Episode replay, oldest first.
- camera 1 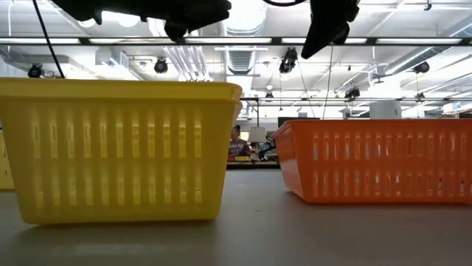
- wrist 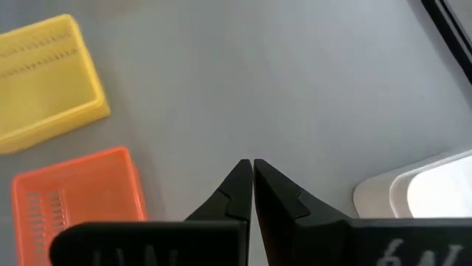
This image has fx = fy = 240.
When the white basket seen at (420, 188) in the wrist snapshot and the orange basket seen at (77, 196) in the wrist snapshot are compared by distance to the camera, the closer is the white basket.
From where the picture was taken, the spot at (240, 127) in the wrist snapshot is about 30.4 centimeters away.
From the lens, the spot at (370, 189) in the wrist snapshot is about 25.6 centimeters away.
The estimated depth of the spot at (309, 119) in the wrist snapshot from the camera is 31.2 centimeters.
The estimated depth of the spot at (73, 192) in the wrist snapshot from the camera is 26.8 centimeters.
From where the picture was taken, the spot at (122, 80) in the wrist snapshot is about 31.0 centimeters away.
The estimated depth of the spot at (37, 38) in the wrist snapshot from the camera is 26.6 centimeters.
